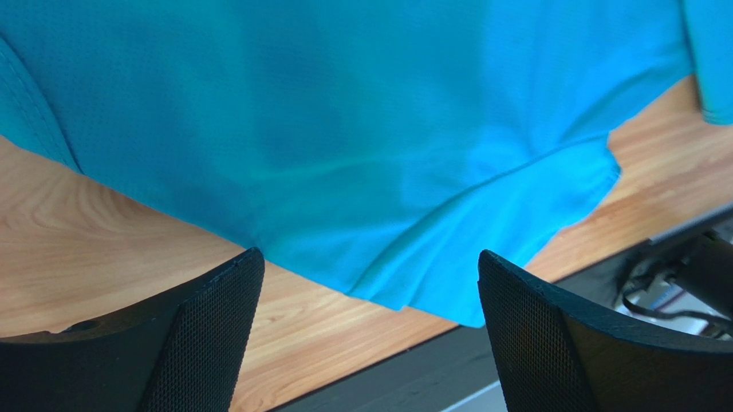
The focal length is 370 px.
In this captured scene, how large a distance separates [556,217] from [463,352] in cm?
13.7

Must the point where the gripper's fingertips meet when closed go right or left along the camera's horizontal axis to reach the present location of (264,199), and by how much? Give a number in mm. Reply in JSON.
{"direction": "left", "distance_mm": 41}

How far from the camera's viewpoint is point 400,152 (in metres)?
0.159

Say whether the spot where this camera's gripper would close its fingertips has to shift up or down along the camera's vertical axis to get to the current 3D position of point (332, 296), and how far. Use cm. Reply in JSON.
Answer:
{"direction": "down", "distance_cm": 2.7}

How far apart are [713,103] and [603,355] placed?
270 mm

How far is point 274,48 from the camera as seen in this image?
0.116 metres

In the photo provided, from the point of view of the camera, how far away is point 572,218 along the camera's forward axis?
0.240 m

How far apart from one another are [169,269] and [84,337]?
3.50 inches

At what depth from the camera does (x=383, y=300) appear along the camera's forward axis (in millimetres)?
205

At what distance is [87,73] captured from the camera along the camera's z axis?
100mm

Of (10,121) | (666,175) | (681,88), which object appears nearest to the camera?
(10,121)

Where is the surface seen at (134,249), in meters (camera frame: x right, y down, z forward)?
(-0.087, 0.015, 0.135)

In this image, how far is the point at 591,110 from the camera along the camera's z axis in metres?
0.198

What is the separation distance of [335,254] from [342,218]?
0.020 m

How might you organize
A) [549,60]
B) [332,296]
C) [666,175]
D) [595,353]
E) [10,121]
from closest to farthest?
1. [595,353]
2. [10,121]
3. [549,60]
4. [332,296]
5. [666,175]

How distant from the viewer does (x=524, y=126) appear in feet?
0.584

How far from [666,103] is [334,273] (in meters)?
0.235

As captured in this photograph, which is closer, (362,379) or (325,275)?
(325,275)

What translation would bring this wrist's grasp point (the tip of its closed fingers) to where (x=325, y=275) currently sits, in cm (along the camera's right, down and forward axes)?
(-2.1, 1.3, 3.0)

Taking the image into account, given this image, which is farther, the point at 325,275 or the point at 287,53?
the point at 325,275

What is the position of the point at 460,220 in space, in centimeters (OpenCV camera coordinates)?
(4.7, 0.6, 19.9)

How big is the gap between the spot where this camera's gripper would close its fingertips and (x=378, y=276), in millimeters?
45

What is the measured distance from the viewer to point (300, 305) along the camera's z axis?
18.9 cm

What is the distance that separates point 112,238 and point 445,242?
0.151 meters

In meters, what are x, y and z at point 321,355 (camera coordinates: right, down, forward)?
(-0.030, 0.087, 0.221)

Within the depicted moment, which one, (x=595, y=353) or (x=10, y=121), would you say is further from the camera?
(x=10, y=121)

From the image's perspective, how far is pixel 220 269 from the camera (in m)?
0.118
